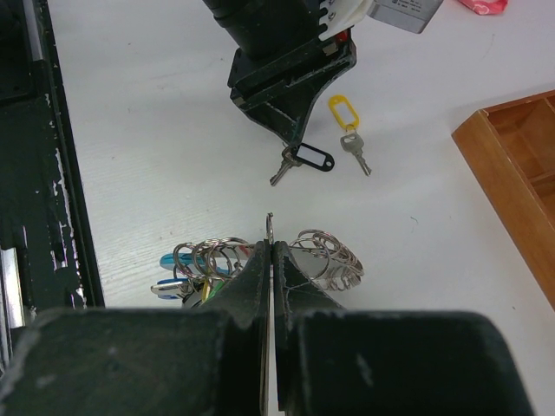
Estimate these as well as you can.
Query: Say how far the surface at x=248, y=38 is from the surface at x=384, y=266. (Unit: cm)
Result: Roughly 23.4 centimetres.
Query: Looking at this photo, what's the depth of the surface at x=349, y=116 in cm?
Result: Roughly 38.4 centimetres.
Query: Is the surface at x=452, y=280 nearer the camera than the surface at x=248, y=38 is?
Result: No.
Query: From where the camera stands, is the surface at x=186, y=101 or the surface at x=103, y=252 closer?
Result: The surface at x=103, y=252.
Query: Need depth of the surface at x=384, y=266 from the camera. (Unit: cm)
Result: Roughly 32.8 centimetres.
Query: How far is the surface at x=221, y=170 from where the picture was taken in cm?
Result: Roughly 34.6 centimetres.
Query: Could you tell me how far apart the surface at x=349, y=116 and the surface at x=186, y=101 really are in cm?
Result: Roughly 18.4 centimetres.
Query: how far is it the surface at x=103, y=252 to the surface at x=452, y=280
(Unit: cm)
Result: Roughly 33.2 centimetres.
